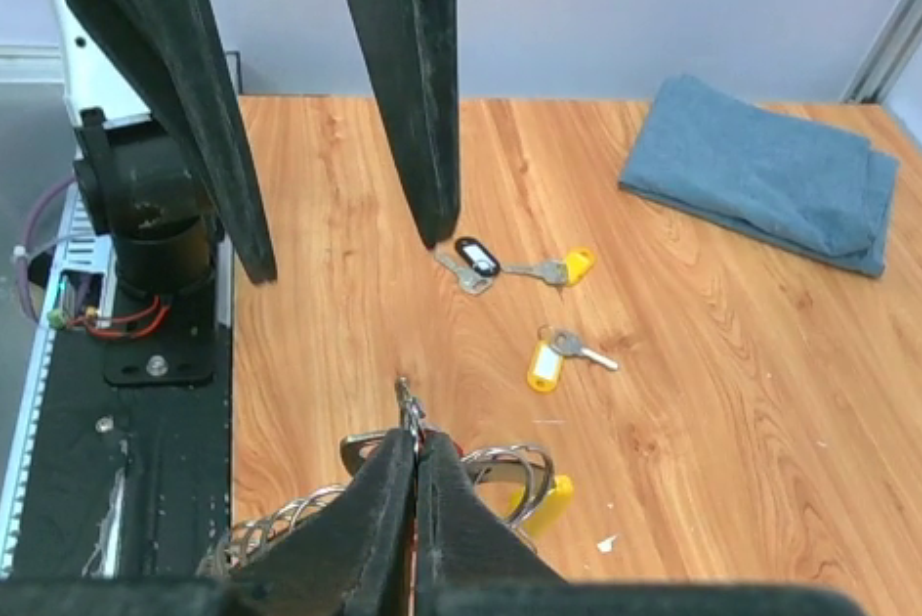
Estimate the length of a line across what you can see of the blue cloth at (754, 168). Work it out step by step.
Actual size ≈ 23.7 cm
Edges: (643, 129), (888, 216)
Apparent size = √((888 − 643)² + (216 − 129)²) = 260 px
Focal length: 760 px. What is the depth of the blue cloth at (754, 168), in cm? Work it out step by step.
Depth = focal length × actual size ÷ apparent size = 760 × 23.7 ÷ 260 = 69.3 cm
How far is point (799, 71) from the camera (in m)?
0.88
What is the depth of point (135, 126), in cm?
43.4
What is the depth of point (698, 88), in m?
0.79
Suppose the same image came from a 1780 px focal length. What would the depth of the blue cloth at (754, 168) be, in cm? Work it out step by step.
Depth = focal length × actual size ÷ apparent size = 1780 × 23.7 ÷ 260 = 162.3 cm
